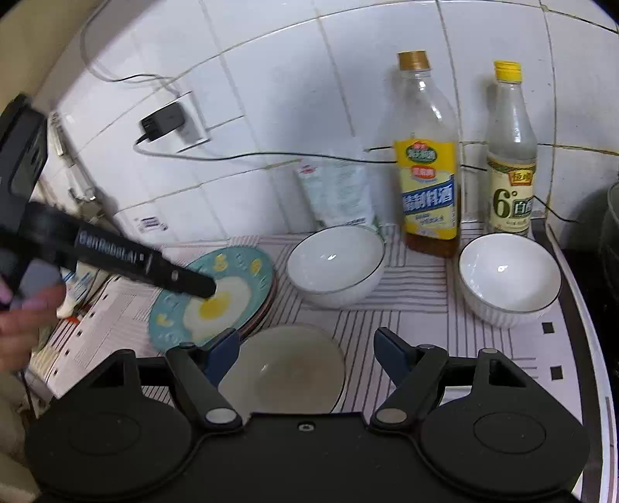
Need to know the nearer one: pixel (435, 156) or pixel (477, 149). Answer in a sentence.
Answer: Pixel (435, 156) is closer.
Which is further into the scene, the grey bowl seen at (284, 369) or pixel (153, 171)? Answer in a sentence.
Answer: Pixel (153, 171) lies farther out.
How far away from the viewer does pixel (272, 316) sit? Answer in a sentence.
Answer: Its depth is about 14.8 inches.
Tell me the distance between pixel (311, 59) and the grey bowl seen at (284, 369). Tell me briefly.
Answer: About 15.2 inches, straight-line.
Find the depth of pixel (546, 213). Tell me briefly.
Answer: Somewhere near 12.8 inches.
